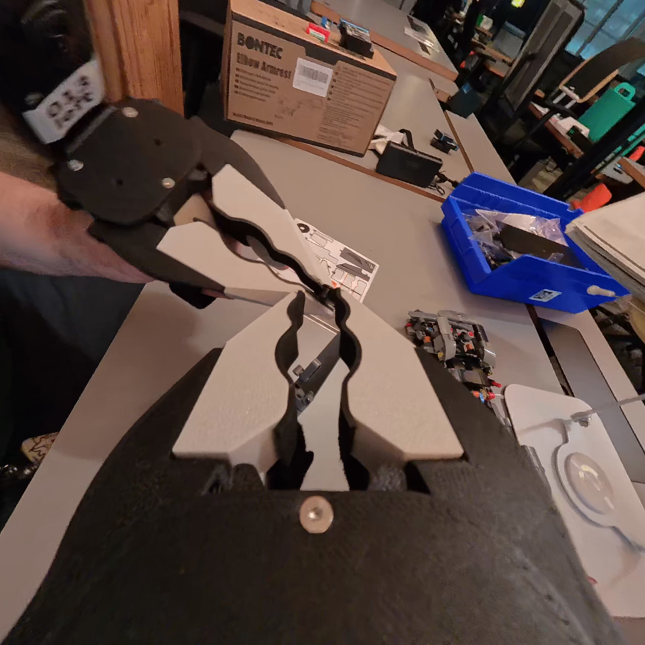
> Quick check: how far is the point at (430, 181) from the long dark beam at (318, 369)?
A. 55.5 centimeters B. 100.2 centimeters C. 30.7 centimeters
A
> Is the sticker sheet at (347, 263) in front of the point at (28, 203), as seen from the camera?
A. No B. Yes
A
> How far does the camera sit from the long dark beam at (318, 369)?
A. 24.5 centimeters B. 5.4 centimeters C. 11.5 centimeters
A
